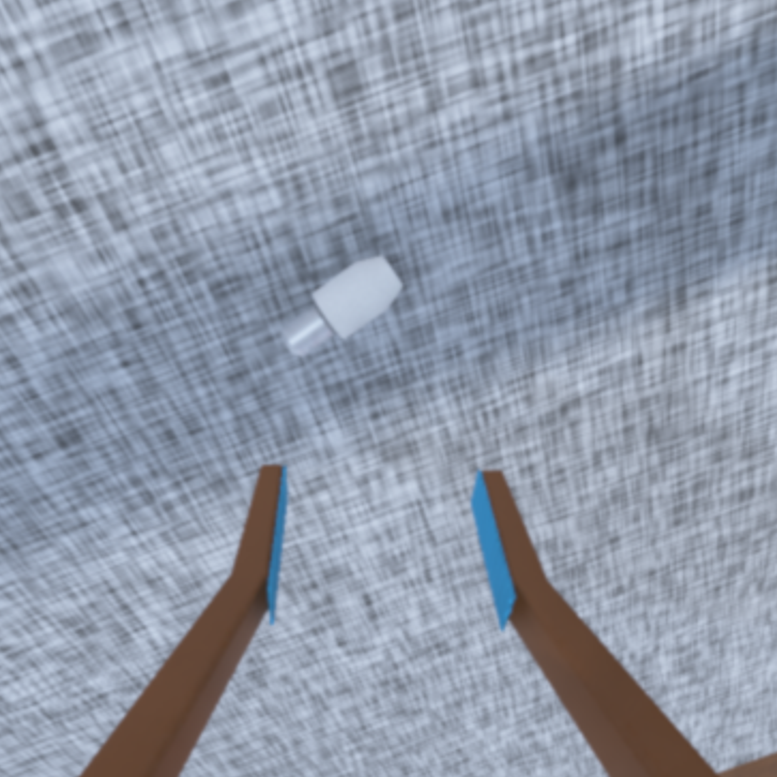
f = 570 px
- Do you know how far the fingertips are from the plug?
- around 53 mm
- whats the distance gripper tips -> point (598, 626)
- around 201 mm
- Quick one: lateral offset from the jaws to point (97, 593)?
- 96 mm left
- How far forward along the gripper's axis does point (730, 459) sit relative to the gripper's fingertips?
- around 81 mm
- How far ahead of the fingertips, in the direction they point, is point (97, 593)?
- around 36 mm
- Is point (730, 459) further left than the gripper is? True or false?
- false
